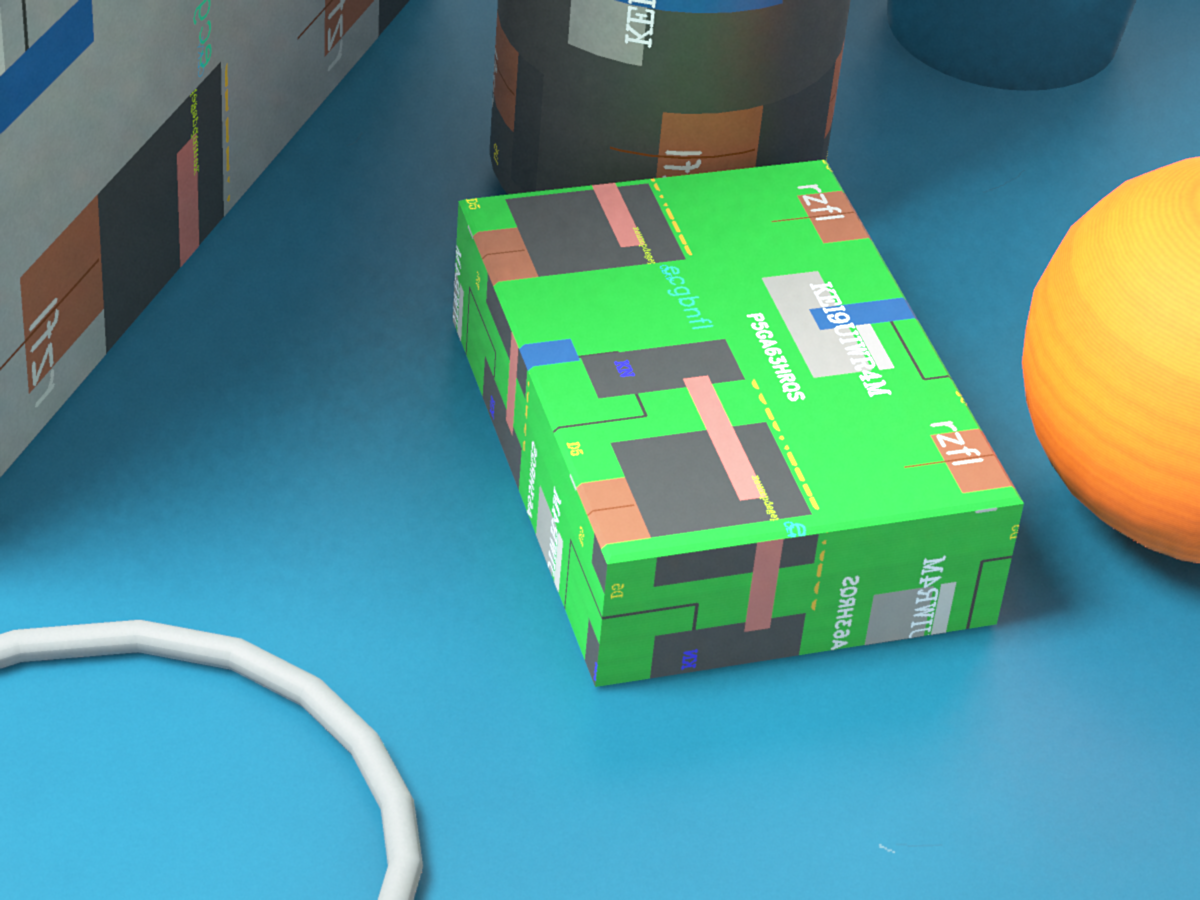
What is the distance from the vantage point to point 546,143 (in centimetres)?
50.2

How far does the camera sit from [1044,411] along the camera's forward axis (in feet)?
1.48

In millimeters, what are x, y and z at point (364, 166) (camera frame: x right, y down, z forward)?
(-44, -53, 533)

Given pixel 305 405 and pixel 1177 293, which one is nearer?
pixel 1177 293

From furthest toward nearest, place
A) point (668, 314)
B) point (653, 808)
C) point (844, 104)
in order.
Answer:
point (844, 104) → point (668, 314) → point (653, 808)

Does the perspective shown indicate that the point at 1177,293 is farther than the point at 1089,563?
No

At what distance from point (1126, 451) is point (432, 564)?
11.0 centimetres

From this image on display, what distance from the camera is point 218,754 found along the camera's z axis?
419 mm

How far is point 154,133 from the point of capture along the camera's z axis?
1.566ft

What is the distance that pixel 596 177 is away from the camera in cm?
50.0

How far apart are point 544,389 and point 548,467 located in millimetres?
12

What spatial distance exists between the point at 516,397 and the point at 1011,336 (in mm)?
100

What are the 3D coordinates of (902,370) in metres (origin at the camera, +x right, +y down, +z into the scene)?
(0.048, -0.013, 0.455)

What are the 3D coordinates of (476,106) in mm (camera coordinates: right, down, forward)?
(-24, -66, 550)

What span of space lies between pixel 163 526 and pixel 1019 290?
6.44 inches

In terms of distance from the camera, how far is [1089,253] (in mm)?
443

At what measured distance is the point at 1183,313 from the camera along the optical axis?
0.43 metres

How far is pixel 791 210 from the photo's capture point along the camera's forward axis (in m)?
0.48

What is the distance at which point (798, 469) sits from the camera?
0.43m

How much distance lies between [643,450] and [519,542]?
0.03 m

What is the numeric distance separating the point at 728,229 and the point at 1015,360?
6.0 centimetres

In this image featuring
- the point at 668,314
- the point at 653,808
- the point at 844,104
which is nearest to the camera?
the point at 653,808

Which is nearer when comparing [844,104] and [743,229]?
[743,229]
